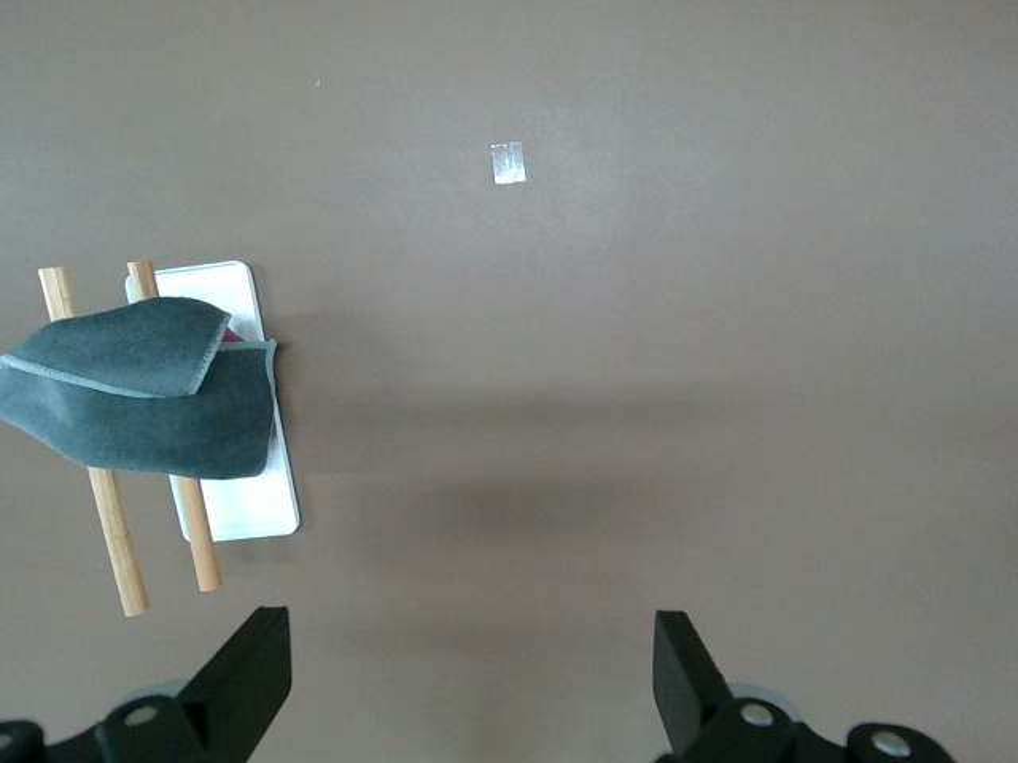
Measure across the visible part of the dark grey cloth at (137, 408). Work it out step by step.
Physical span ≈ 11.1 cm
Opposite edges: (137, 304), (137, 469)
Span in pixels = 469 - 304 = 165 px
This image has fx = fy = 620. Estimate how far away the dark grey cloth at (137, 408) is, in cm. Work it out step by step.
Distance = focal length * physical span / span in pixels = 620 * 11.1 / 165 = 41.7 cm
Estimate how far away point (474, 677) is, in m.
0.576
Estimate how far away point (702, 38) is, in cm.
46.6
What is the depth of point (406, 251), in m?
0.506
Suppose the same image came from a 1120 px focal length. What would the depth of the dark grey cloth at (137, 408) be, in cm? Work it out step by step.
Distance = focal length * physical span / span in pixels = 1120 * 11.1 / 165 = 75.3 cm
